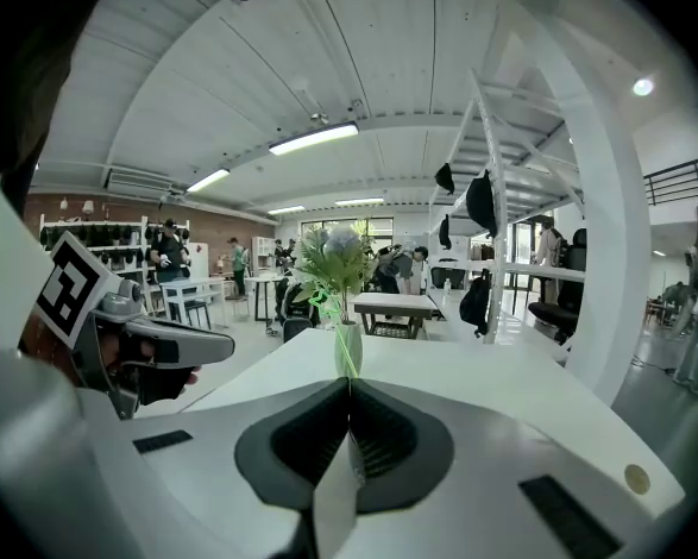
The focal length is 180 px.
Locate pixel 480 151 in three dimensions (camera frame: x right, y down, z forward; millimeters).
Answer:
(1090, -1072, 1129)

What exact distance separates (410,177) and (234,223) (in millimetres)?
5692

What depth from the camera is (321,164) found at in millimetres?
3661

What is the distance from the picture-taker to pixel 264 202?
534.6 cm

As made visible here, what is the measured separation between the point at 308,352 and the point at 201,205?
606.9 cm

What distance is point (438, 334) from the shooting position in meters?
2.264

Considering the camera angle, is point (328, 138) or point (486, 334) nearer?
point (486, 334)

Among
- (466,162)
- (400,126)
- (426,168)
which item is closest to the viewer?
(466,162)

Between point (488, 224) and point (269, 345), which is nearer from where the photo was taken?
point (488, 224)

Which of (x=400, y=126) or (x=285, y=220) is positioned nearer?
(x=400, y=126)

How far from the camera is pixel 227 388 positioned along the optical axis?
0.999 feet

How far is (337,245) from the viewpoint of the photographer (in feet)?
0.957

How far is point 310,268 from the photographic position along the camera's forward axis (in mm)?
298

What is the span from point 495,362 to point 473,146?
62.07 inches

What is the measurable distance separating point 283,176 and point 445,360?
5.001 meters

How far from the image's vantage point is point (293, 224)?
5.168 m

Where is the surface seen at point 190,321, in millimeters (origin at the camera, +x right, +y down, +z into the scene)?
(-2742, 700, 2450)

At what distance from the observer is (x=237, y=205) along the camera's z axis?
17.116 ft

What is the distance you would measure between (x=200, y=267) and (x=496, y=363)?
5.930 metres

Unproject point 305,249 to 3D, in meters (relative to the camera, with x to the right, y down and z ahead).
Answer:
(-0.070, -0.049, 0.280)

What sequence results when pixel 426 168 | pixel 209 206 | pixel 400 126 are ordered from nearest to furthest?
pixel 400 126, pixel 426 168, pixel 209 206

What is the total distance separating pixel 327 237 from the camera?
0.930ft

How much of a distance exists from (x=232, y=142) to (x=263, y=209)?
9.887 feet
